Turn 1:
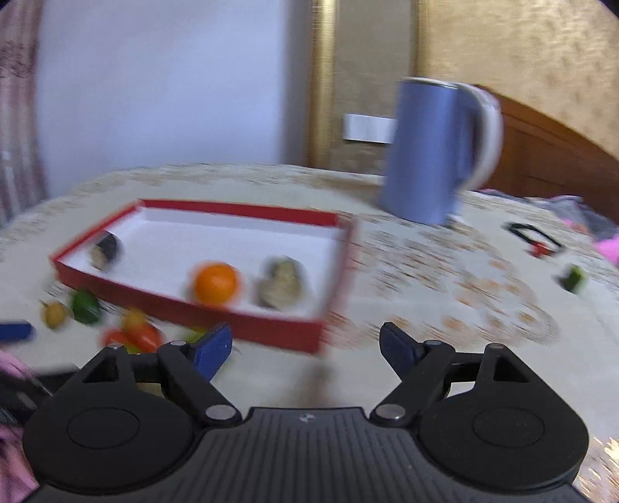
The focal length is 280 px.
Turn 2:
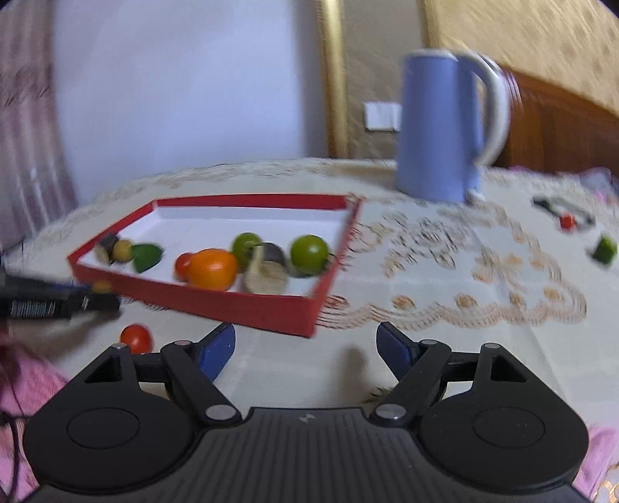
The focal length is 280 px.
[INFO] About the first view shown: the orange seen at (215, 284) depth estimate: 9.0 inches.
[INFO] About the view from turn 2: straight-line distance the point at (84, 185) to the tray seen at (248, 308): 53.8 inches.
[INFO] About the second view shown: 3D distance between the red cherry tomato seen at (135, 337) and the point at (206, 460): 6.6 inches.
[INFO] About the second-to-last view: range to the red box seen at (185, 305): 7.9 inches.
